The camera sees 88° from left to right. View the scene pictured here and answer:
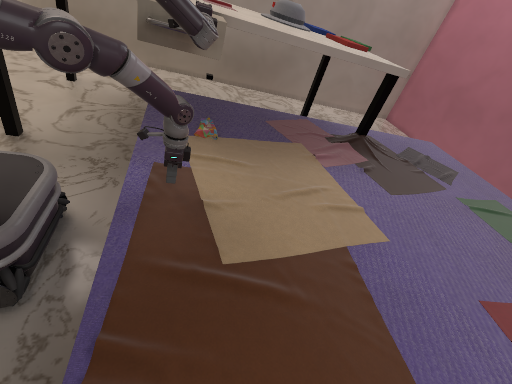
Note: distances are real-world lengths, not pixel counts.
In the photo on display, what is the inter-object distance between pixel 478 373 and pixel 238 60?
9.154 ft

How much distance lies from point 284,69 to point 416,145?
1.551 metres

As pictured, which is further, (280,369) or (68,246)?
(68,246)

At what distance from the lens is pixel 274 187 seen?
1026 millimetres

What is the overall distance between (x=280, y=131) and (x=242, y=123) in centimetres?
21.7

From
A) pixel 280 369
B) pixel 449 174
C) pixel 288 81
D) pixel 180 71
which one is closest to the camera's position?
pixel 280 369

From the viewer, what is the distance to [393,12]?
2684mm

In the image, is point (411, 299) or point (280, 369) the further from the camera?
point (411, 299)

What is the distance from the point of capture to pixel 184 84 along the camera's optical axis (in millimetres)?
2451

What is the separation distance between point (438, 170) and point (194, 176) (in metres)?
1.552

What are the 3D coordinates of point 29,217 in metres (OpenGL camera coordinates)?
(-0.574, -0.065, -0.678)

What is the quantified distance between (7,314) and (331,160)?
1.322 metres

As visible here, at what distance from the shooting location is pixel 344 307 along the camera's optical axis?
0.679m

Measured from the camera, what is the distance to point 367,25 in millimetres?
2714

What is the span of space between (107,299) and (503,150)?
2927mm

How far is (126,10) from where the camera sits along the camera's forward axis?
2274mm

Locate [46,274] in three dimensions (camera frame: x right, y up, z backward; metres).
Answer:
(-0.629, -0.248, -0.803)

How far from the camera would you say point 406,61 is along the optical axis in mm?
3032

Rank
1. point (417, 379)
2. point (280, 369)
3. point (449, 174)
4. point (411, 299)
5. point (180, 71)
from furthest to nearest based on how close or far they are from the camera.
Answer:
1. point (180, 71)
2. point (449, 174)
3. point (411, 299)
4. point (417, 379)
5. point (280, 369)

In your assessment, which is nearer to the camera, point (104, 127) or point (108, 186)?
point (108, 186)

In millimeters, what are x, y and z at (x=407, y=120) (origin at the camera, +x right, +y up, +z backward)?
(1779, 840, -3143)

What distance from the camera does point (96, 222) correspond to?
998mm

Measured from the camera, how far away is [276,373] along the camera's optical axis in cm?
51.7
